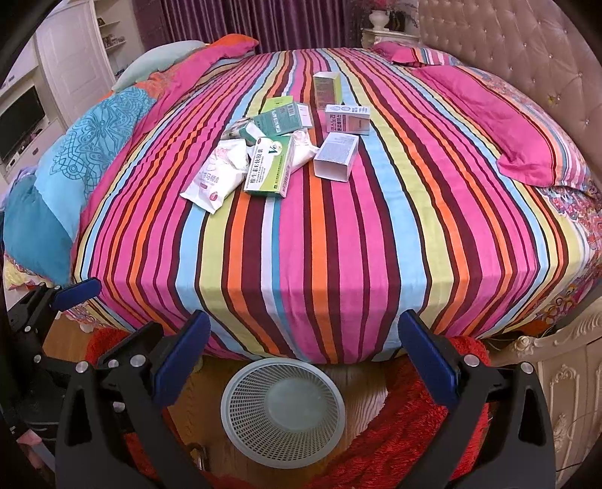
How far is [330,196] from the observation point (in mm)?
292

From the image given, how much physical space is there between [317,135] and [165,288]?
34.8 cm

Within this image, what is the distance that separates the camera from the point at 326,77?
377 millimetres

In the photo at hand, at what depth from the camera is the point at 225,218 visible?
0.948 ft

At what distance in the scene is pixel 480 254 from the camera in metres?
0.228

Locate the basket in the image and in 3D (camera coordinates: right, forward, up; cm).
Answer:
[282,410], at (-6.6, 54.0, -46.9)

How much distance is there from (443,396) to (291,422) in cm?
64.0

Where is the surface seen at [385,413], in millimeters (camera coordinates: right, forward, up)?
(98, 214, -203)

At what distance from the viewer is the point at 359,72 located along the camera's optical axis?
2.099ft

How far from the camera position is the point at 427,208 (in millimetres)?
269

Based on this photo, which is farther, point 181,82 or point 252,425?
point 181,82

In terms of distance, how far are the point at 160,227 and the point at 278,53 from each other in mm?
1388

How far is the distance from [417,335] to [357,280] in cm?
14.3

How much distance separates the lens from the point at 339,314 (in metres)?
0.250

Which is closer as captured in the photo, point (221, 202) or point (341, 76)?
point (221, 202)

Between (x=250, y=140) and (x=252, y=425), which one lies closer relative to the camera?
(x=250, y=140)

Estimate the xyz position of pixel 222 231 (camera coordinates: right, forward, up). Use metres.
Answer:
(-0.105, 0.278, 0.020)

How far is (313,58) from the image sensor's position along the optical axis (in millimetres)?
837
